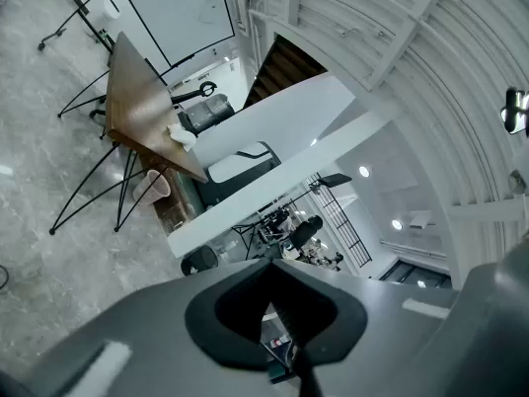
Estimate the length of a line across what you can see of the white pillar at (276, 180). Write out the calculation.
Real span ~ 21.0 cm
Edges: (271, 171), (284, 192)
Apparent span = sqrt((284 - 271)**2 + (192 - 171)**2) = 25 px
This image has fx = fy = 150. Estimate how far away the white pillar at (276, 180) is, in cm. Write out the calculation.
Distance from the camera = focal length * real span / apparent span = 150 * 21.0 / 25 = 126.0 cm
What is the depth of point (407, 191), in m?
4.741
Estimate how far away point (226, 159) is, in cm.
185.9
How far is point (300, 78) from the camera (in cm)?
228.8
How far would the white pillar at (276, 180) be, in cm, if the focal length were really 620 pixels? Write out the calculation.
Distance from the camera = focal length * real span / apparent span = 620 * 21.0 / 25 = 520.8 cm
